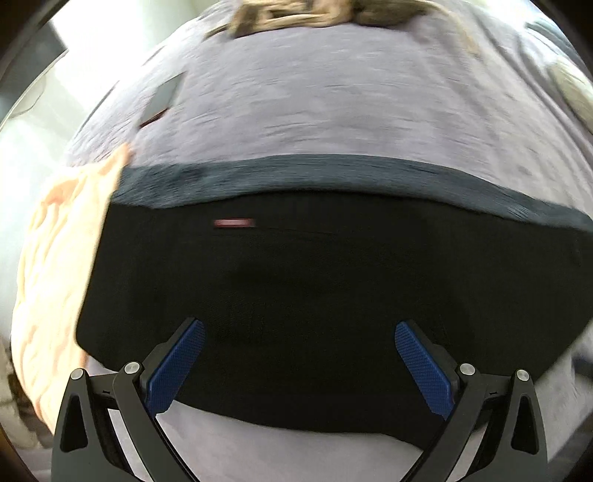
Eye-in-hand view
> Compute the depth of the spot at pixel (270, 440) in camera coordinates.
Somewhere near 4.9 in.
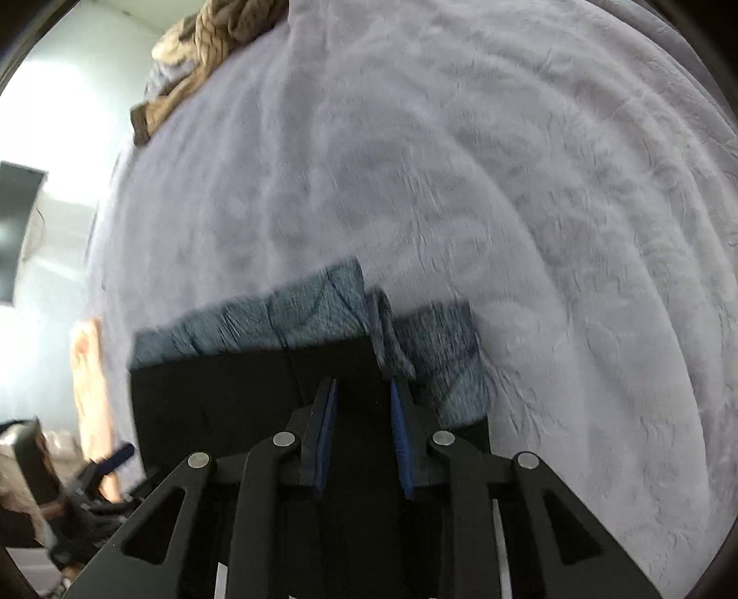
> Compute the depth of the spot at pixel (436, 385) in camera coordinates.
Somewhere near 5.0 in.
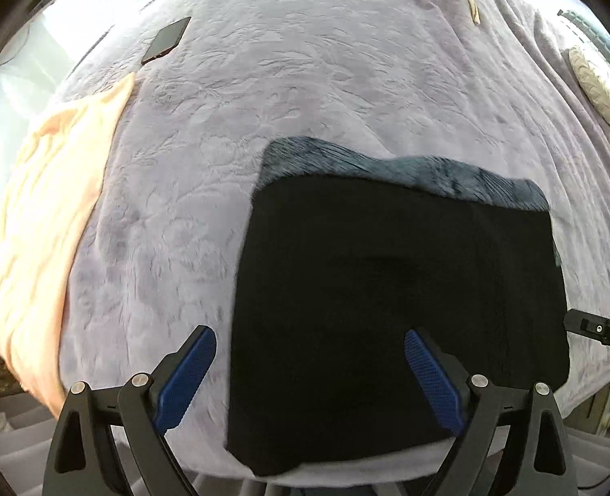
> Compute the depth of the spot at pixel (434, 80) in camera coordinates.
Somewhere near 10.5 in.
